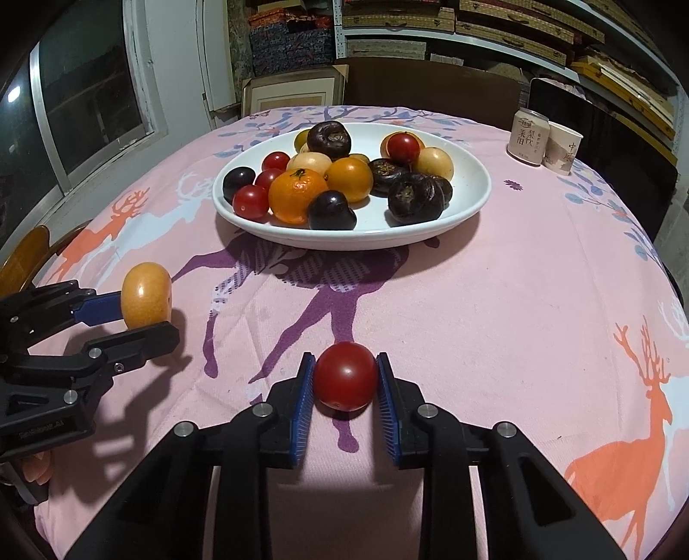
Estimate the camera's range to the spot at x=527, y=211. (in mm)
Maybe 225 mm.

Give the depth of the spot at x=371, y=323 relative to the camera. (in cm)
I'd estimate 14.9 cm.

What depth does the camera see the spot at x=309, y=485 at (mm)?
The camera is 95 mm from the spot at x=309, y=485.

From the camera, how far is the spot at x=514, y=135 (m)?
Looks like 0.311 m.

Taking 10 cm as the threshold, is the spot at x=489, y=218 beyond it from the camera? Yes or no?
Yes

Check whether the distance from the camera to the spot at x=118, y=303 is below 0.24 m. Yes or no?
Yes

